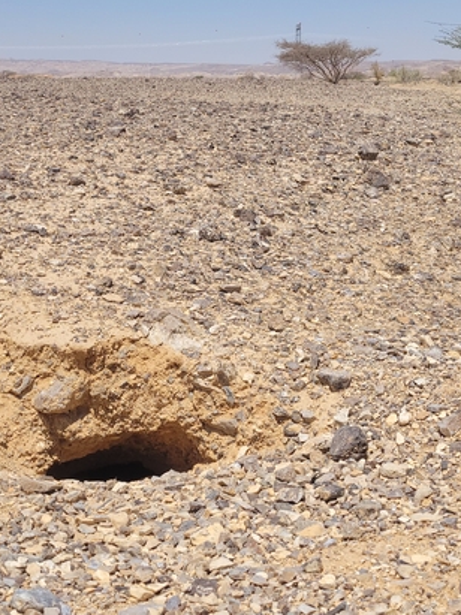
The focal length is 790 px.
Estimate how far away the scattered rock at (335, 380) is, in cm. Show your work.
Edges: (315, 377), (351, 380)
Physical size: about 16.5 cm
Apparent size = sqrt((351 - 315)^2 + (380 - 377)^2) = 36 px
Depth = focal length * physical size / apparent size = 790 * 16.5 / 36 = 362.1 cm
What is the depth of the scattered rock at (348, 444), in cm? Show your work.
Edges: (327, 448), (368, 448)
Physical size: about 16.3 cm
Apparent size = 368 - 327 = 41 px
Depth = focal length * physical size / apparent size = 790 * 16.3 / 41 = 314.1 cm
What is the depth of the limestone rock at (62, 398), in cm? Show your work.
Edges: (35, 409), (84, 382)
Physical size: about 26.9 cm
Apparent size = sqrt((84 - 35)^2 + (409 - 382)^2) = 56 px
Depth = focal length * physical size / apparent size = 790 * 26.9 / 56 = 379.5 cm
